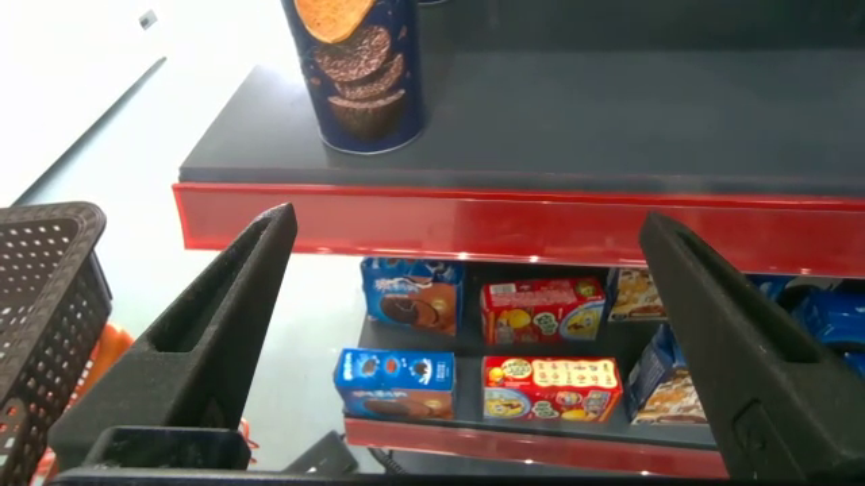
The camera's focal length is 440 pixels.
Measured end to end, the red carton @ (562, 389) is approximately 14.7 centimeters.
